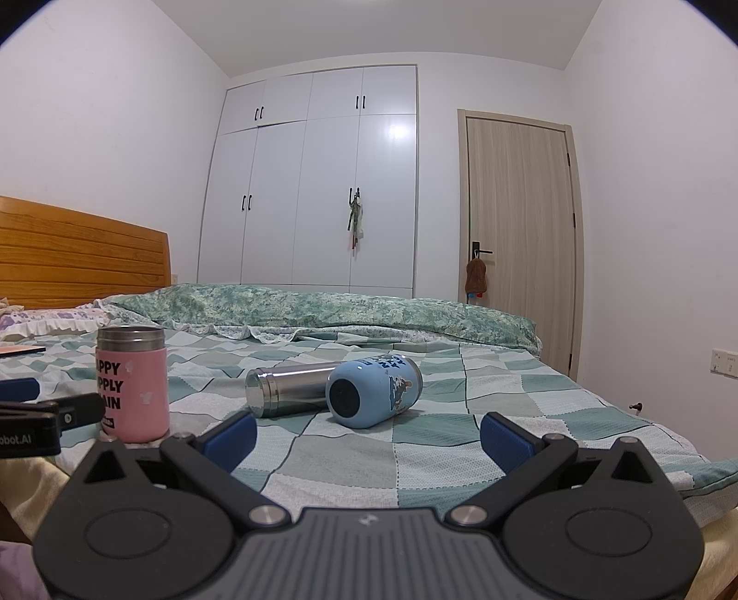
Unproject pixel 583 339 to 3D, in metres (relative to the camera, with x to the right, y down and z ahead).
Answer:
(1.520, 0.040, 2.121)

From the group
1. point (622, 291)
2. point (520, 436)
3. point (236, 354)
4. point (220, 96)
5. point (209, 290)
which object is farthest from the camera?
point (220, 96)

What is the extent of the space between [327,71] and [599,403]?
9.879 ft

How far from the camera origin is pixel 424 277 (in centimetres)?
227.0

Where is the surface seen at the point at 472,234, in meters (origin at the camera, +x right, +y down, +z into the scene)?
(0.686, -0.673, 2.198)

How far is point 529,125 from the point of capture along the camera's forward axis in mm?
2051

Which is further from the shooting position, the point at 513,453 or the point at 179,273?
the point at 179,273

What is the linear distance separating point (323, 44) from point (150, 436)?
10.031 ft

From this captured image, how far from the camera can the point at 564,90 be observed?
1955 mm

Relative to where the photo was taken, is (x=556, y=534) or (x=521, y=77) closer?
(x=556, y=534)

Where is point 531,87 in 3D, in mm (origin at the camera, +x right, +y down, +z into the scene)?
(1288, -1980, 2008)

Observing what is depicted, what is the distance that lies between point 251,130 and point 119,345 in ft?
9.243

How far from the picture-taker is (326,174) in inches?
90.95

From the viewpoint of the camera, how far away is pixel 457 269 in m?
2.235

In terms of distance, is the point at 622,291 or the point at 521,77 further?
the point at 521,77

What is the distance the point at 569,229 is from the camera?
2082mm

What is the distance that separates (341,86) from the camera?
2237mm

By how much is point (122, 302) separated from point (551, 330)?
2547 millimetres

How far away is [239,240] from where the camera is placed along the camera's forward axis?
245.4cm

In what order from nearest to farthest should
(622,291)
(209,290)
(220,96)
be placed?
(209,290)
(622,291)
(220,96)

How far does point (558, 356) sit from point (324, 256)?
70.86 inches

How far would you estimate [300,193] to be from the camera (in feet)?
7.712

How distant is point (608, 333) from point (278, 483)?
2.222m
